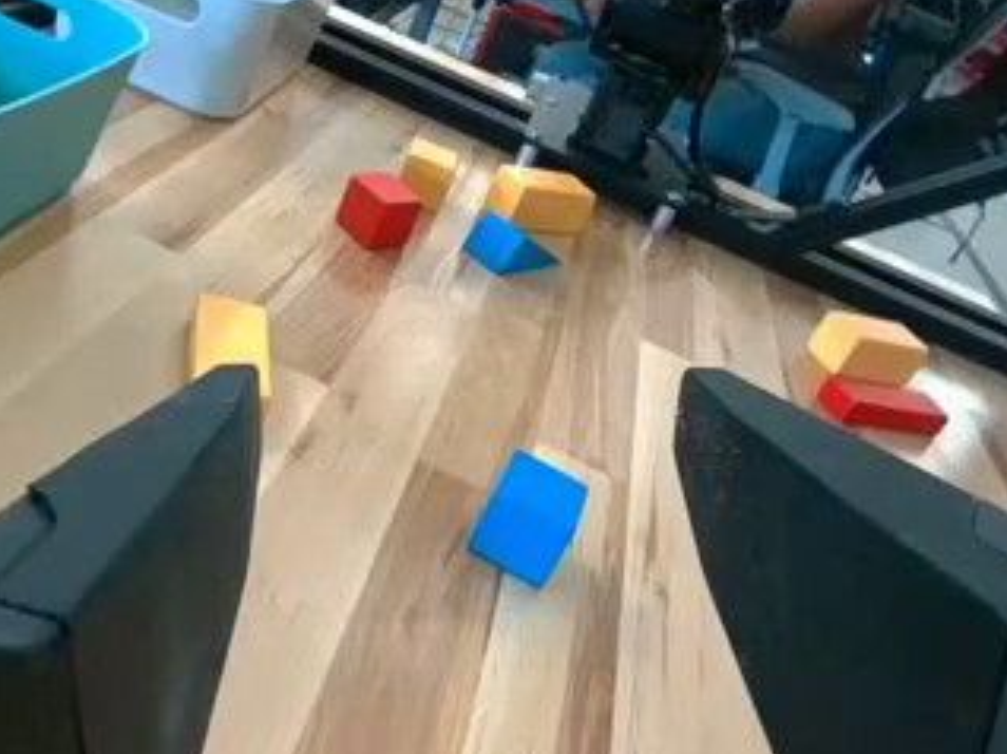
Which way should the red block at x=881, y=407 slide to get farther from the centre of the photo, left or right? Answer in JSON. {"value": "right"}
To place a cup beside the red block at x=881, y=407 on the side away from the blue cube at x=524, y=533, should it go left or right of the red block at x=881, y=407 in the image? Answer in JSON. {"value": "right"}
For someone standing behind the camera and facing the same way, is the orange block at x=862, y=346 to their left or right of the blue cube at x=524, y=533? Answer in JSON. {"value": "right"}
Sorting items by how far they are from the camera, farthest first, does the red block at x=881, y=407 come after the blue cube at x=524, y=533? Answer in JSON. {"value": "no"}
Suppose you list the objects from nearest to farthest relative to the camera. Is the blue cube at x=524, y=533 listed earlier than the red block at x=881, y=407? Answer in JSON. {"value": "yes"}
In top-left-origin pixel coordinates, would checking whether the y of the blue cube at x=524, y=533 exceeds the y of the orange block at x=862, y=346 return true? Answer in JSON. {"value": "yes"}
